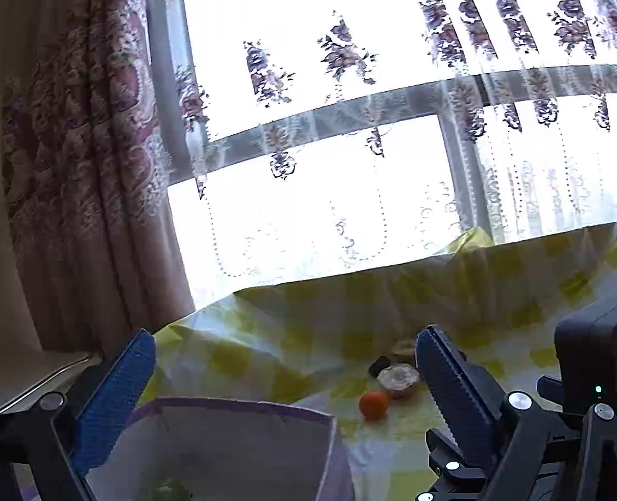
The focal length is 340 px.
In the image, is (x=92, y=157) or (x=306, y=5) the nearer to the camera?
(x=92, y=157)

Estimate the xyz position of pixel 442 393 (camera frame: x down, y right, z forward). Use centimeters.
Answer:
(4.2, 4.0, 8.8)

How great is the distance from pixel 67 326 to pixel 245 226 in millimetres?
533

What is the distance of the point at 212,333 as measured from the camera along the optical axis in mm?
514

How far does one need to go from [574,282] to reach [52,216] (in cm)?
114.6

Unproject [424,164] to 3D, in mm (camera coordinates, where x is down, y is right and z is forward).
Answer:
(-194, 267, 720)

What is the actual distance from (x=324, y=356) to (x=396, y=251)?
0.826 ft

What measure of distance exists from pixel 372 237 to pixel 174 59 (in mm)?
658

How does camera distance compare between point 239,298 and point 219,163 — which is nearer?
point 239,298

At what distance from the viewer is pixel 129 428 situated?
0.321 metres

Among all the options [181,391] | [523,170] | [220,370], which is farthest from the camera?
[523,170]

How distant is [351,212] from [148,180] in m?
0.407

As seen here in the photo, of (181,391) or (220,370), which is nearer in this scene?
(181,391)

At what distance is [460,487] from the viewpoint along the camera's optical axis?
0.416 feet

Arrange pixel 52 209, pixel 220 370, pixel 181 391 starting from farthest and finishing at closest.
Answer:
pixel 52 209
pixel 220 370
pixel 181 391

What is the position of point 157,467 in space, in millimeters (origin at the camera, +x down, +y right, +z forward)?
(287, -190, 339)

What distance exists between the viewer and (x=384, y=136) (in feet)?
2.176

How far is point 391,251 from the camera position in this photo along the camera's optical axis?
669 millimetres

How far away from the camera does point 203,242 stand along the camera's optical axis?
2.484 ft

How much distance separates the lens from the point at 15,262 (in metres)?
0.730

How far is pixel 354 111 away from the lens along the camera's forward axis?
645 mm

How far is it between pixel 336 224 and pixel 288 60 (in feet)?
1.253

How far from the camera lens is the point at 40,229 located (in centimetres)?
67.7
